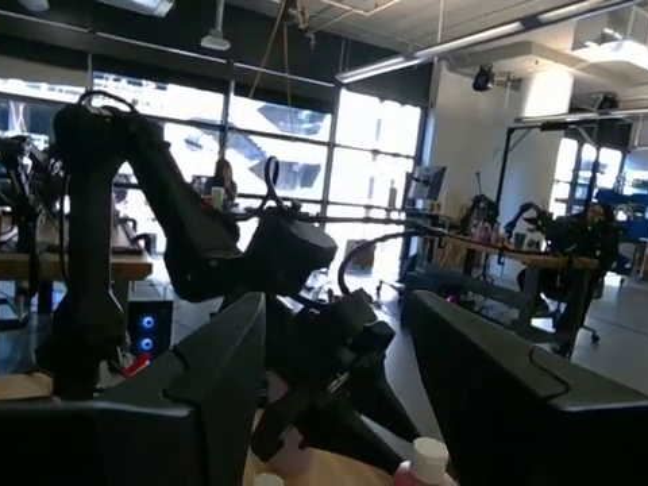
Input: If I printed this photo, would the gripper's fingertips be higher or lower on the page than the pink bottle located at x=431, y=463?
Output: higher
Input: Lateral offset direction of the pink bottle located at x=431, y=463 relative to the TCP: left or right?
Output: right
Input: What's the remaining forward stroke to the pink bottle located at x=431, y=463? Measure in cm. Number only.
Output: 15.5
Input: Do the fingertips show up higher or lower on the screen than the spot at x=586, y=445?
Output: higher
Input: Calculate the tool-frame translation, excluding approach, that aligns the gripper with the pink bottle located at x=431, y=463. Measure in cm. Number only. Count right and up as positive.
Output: 8.3, -22.1
